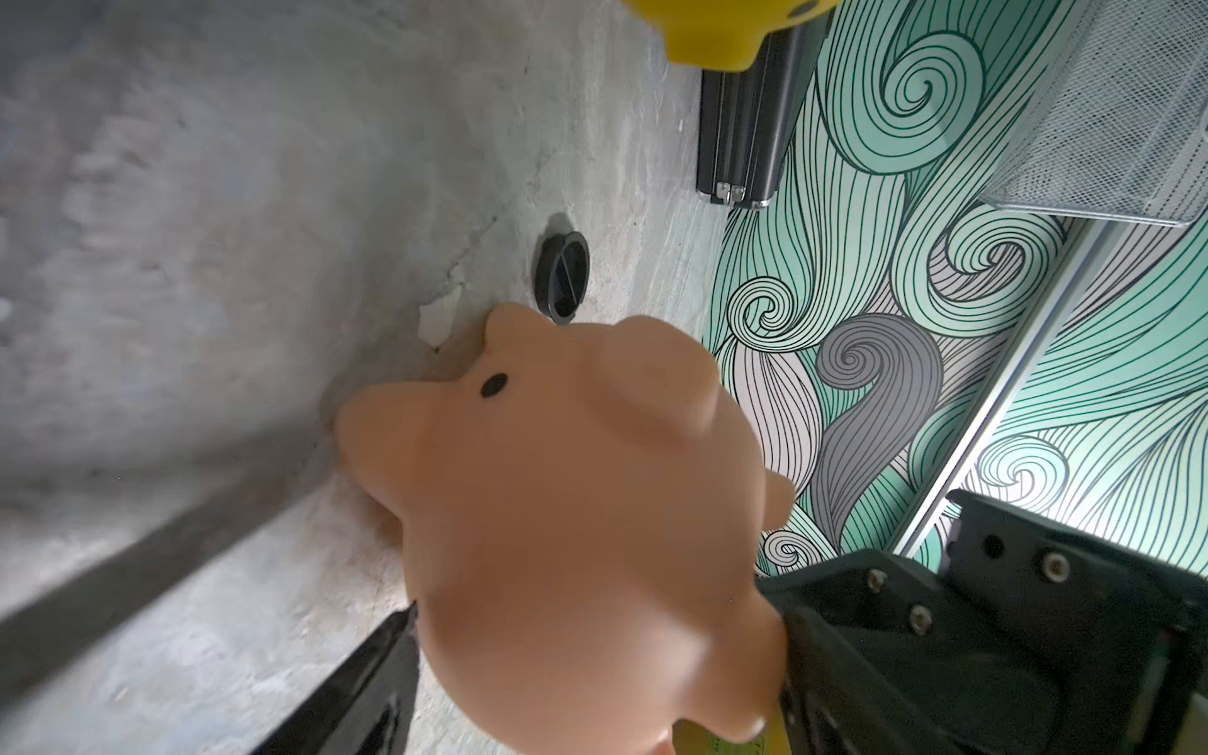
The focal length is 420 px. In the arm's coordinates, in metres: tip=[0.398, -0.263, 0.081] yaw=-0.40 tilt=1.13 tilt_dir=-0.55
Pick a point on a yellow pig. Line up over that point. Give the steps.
Yellow pig: pixel (719, 32)
Where the gripper would land: (368, 509)
Error right in the image ≈ 0.108 m
Error up in the image ≈ 0.104 m
Image right, in the arm's axes = (cos(yaw), sin(yaw)) = (cos(-0.40), sin(-0.40)) = (0.921, -0.389)
Image up, in the arm's axes = (-sin(yaw), cos(yaw)) = (0.389, 0.921)
Move = error right * image right + error up * image up = 0.108 * (0.921, -0.389) + 0.104 * (0.389, 0.921) = (0.140, 0.054) m
Target = tip + move = (0.398, -0.263) + (0.140, 0.054) = (0.538, -0.209) m
Distance to move = sqrt(0.140^2 + 0.054^2) = 0.150 m
Lined up before the move (within 0.02 m)? 0.150 >= 0.02, so no
